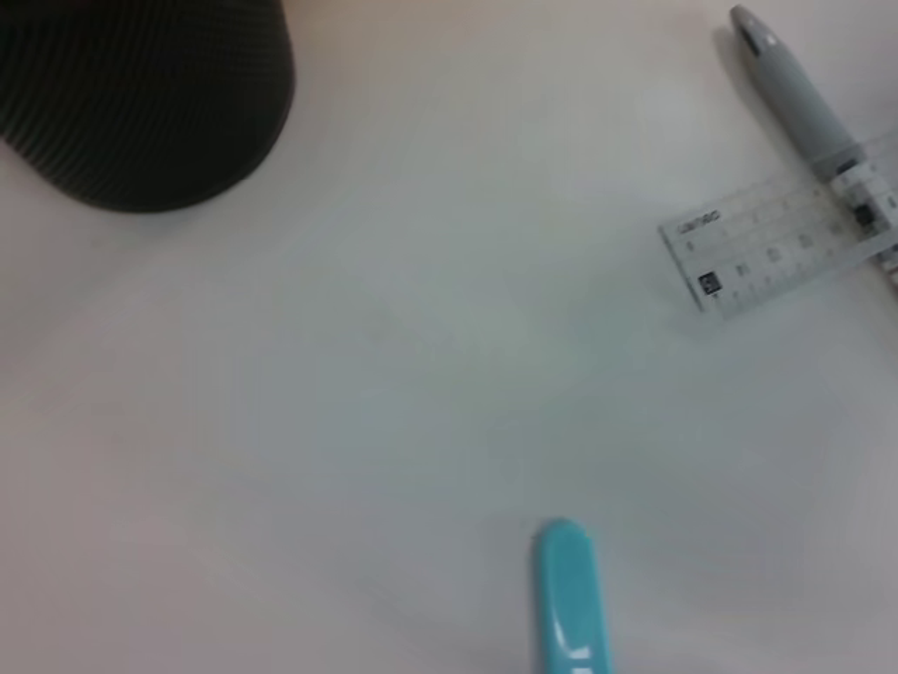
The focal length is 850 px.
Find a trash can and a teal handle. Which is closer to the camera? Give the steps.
Trash can: at (145, 106), depth ~ 17.7 cm
Teal handle: at (568, 597), depth ~ 21.4 cm
Comparison: 17.7 < 21.4
Answer: trash can
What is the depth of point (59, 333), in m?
0.223
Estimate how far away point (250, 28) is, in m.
0.185
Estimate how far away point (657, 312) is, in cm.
23.4
